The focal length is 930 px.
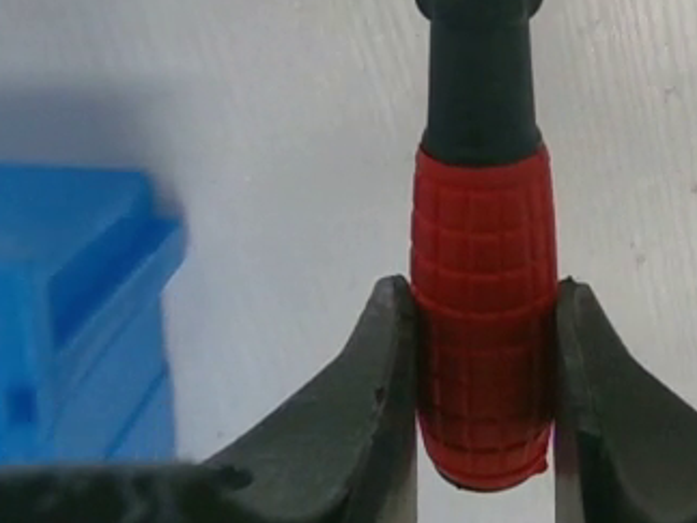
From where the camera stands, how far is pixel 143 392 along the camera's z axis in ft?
1.06

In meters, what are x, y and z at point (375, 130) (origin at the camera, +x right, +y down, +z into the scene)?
(0.009, -0.043, 0.304)

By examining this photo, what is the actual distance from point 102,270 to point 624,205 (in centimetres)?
16.4

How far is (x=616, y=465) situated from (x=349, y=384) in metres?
0.03

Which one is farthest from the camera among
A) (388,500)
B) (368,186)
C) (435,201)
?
(368,186)

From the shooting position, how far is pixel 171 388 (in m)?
0.35

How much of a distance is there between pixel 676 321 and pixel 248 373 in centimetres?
15.4

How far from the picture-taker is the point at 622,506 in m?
0.07

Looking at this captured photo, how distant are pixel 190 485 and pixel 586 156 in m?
0.27

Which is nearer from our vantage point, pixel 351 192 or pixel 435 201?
pixel 435 201

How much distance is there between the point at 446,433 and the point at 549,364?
0.02 metres

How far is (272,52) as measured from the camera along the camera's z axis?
29.9 centimetres

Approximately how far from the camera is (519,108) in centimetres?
12.1

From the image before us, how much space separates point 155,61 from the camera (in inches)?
12.02

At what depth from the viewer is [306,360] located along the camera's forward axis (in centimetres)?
34.2

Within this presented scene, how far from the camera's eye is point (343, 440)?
0.09 m

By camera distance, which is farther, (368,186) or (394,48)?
(368,186)

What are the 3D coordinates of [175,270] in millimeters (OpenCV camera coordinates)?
(-58, 2, 335)

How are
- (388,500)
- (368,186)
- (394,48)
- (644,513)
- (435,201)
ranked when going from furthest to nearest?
(368,186) → (394,48) → (435,201) → (388,500) → (644,513)

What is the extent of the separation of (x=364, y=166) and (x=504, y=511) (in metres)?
0.14

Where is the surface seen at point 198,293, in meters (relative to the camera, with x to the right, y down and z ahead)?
(-0.050, 0.011, 0.337)

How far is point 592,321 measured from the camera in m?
0.12
